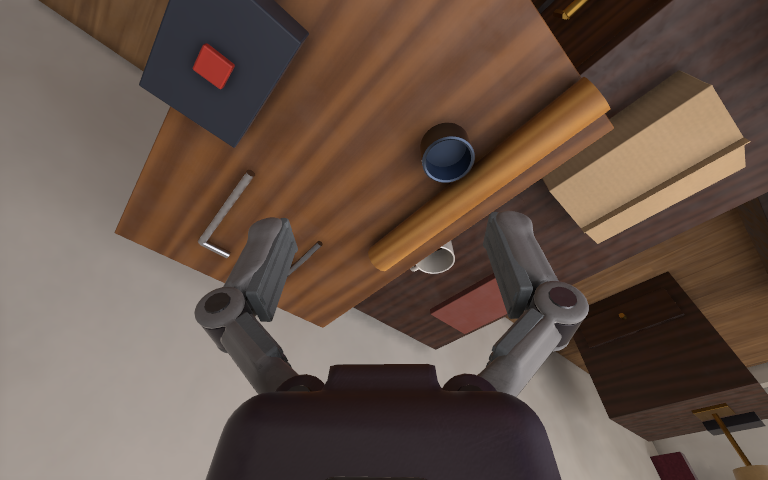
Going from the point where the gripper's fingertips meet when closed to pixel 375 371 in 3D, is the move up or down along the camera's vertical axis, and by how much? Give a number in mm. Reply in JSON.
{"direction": "down", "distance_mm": 30}

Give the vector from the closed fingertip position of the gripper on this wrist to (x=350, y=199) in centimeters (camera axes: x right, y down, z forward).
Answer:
(-4.9, -5.3, 34.1)

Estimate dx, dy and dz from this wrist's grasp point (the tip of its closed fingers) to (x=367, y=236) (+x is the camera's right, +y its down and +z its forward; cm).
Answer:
(-2.7, -0.2, 39.0)

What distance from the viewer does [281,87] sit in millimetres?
359

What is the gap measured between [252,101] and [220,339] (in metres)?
0.305

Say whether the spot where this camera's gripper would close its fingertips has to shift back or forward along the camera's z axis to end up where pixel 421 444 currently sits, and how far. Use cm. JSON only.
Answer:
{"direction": "back", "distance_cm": 6.9}

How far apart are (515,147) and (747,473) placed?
6.118ft

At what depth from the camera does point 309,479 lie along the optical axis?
0.048 meters

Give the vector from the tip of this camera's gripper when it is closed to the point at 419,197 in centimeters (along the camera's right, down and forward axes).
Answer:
(4.8, -5.6, 33.7)

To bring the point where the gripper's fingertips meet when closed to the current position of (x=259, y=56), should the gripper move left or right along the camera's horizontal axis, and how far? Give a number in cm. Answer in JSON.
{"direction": "left", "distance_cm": 11.6}

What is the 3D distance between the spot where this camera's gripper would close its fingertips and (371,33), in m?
0.285

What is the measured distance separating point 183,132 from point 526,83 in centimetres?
40.2

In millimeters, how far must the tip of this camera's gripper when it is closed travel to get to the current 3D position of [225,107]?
299

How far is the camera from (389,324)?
1.160 metres

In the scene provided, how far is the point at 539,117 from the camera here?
353mm

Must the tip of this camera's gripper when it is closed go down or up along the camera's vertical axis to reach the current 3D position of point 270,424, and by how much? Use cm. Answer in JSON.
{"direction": "down", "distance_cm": 3.5}

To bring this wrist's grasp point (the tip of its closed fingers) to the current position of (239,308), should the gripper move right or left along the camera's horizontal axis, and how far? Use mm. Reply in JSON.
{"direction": "left", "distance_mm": 41}

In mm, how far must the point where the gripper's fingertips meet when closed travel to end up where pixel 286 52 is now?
260

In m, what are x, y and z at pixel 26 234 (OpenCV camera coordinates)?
(-0.703, -0.011, 0.642)

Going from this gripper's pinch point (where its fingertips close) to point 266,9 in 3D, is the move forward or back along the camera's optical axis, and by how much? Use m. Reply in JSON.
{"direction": "forward", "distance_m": 0.160}
